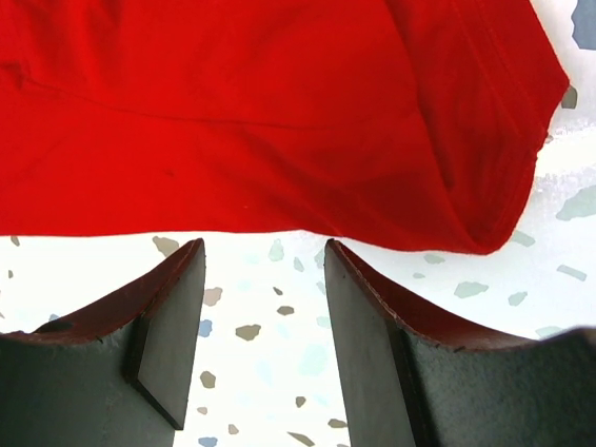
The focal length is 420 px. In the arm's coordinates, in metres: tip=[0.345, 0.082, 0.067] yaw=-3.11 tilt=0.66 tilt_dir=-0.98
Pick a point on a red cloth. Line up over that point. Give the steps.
Red cloth: pixel (365, 91)
Going straight down, the gripper lands at: (307, 205)
Error right in the image ≈ 0.025 m
Error up in the image ≈ 0.053 m
Image right, in the arm's axes = (cos(yaw), sin(yaw)) = (cos(-3.11), sin(-3.11)) = (-1.000, -0.032)
Image up, in the arm's axes = (-sin(yaw), cos(yaw)) = (0.032, -1.000)
Move = error right × image right + error up × image up = 0.025 × (-1.000, -0.032) + 0.053 × (0.032, -1.000) = (-0.023, -0.054) m
New position = tip + move = (0.345, 0.082) + (-0.023, -0.054) = (0.322, 0.028) m
Length of the move = √((-0.023)² + (-0.054)²) = 0.059 m
Lined up to begin with (within 0.02 m)? 0.059 ≥ 0.02, so no
